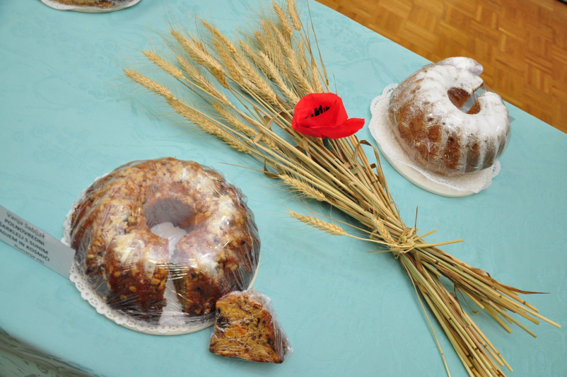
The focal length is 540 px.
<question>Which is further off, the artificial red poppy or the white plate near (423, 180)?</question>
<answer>That would be the white plate.</answer>
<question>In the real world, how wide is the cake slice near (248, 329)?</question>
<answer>Something like 11.0cm.</answer>
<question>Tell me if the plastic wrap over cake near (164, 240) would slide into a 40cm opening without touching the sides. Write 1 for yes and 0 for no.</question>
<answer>1</answer>
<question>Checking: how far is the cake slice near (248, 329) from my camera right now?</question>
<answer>The camera is 66.5cm from the cake slice near (248, 329).</answer>
